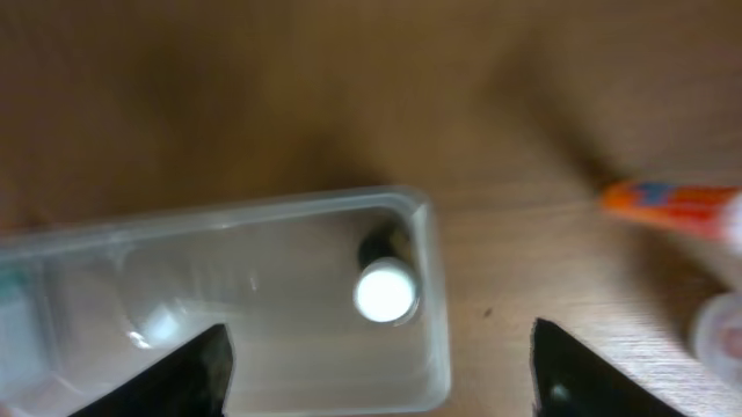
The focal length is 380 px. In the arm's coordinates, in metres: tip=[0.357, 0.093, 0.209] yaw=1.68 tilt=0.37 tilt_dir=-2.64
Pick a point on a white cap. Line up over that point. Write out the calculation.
White cap: pixel (385, 294)
Where the gripper would land: (408, 226)
Error right in the image ~ -0.006 m
Error up in the image ~ -0.020 m
Image right, in the arm's axes = (cos(yaw), sin(yaw)) = (cos(1.68), sin(1.68)) = (-0.109, 0.994)
Image up, in the arm's axes = (-sin(yaw), cos(yaw)) = (-0.994, -0.109)
Move = error right * image right + error up * image up = -0.006 * (-0.109, 0.994) + (-0.020) * (-0.994, -0.109) = (0.021, -0.004) m
Goal = tip + move = (0.357, 0.093) + (0.021, -0.004) = (0.378, 0.089) m
Distance to move = sqrt(0.021**2 + (-0.004)**2) = 0.021 m
Lined up to begin with (within 0.02 m)? 0.021 >= 0.02, so no
